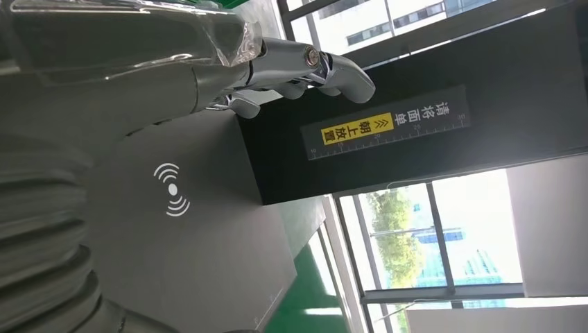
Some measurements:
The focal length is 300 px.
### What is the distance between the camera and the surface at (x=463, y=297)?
From the viewpoint of this photo, the surface at (x=463, y=297) is 3.21 m away.

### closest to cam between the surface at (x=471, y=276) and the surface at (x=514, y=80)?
The nearer to the camera, of the surface at (x=471, y=276) and the surface at (x=514, y=80), is the surface at (x=514, y=80).

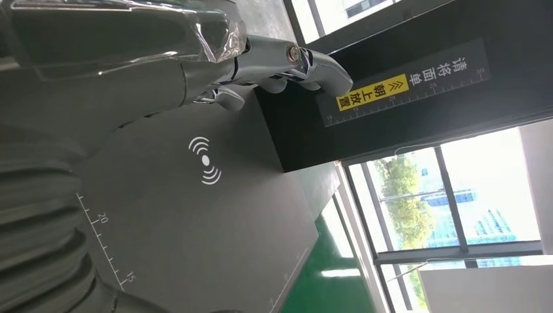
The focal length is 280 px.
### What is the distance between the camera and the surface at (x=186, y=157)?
From the viewpoint of this photo, the surface at (x=186, y=157) is 0.27 m away.

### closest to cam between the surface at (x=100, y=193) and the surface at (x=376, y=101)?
The nearer to the camera, of the surface at (x=100, y=193) and the surface at (x=376, y=101), is the surface at (x=100, y=193).

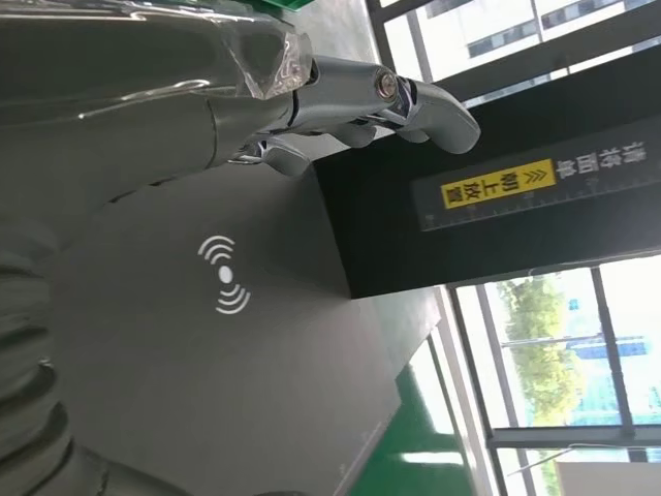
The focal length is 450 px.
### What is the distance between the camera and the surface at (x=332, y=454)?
From the viewpoint of this photo, the surface at (x=332, y=454) is 0.38 m away.

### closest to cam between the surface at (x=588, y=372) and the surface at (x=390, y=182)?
The nearer to the camera, of the surface at (x=588, y=372) and the surface at (x=390, y=182), is the surface at (x=390, y=182).

